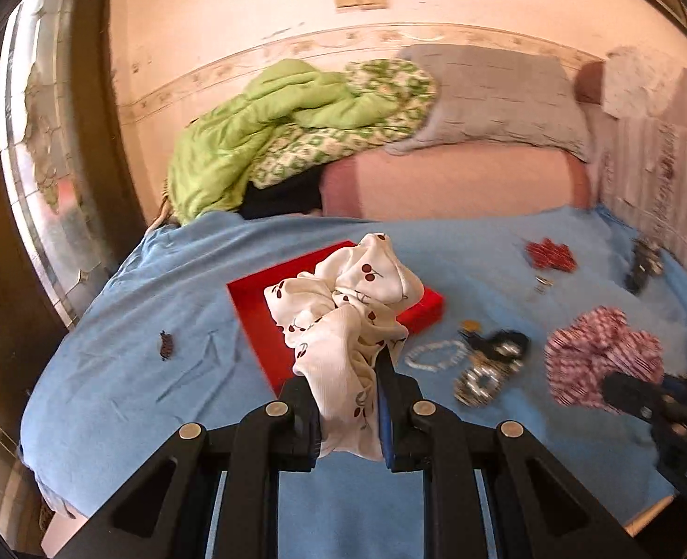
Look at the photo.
How far off is point x=537, y=304 from whoever took this picture (meters)?
The depth is 0.34m.
Pick the nearer of point x=207, y=283 and point x=400, y=89.
The closer one is point x=207, y=283.
Taking depth into account, what's the distance between point x=207, y=283 and point x=400, y=89 (meters)?
That's roughly 0.64m.
For this image, determine the depth of point x=146, y=455. Answer in meters.
Estimated at 0.20m.
Point x=127, y=180 is how far from the camera (meters)?
Approximately 0.90m.
How much is the distance from point x=146, y=168 to point x=537, y=304 (meters)?
Roughly 1.41m.
I'd like the distance from the camera to point x=146, y=168. Answer in meters.
It's roughly 0.98m from the lens.
Estimate the real-world distance between point x=127, y=180 and point x=118, y=314. Answer in meters.
Roughly 0.84m in a straight line.
